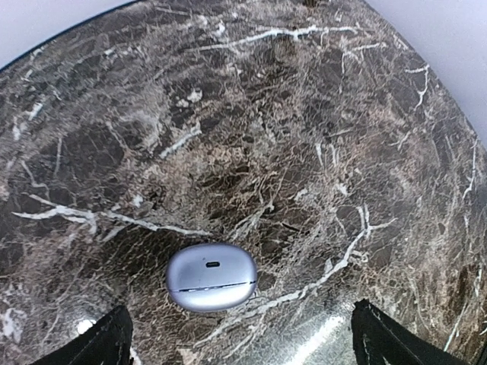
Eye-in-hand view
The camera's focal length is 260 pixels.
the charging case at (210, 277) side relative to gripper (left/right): left
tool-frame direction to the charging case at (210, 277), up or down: down
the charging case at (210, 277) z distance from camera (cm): 16.1
